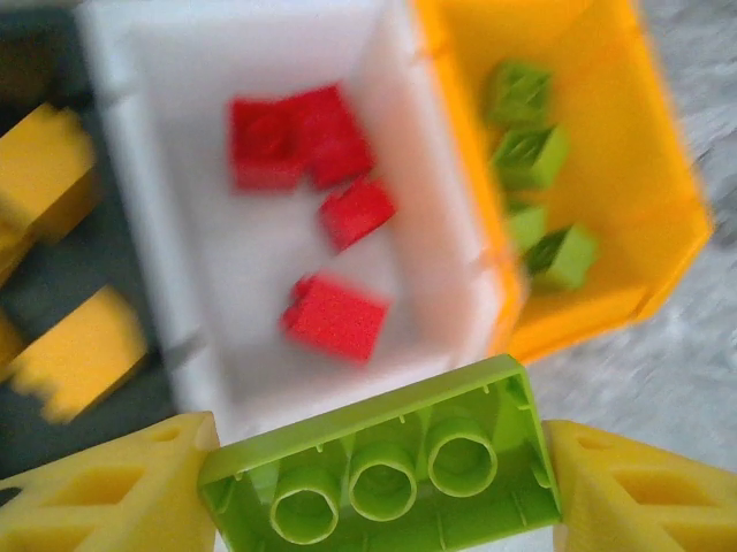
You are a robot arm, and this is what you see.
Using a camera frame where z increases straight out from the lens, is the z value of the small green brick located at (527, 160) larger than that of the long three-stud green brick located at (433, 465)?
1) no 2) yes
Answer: 2
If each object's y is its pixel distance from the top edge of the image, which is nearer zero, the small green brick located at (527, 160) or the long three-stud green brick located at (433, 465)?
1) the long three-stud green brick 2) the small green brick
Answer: 2
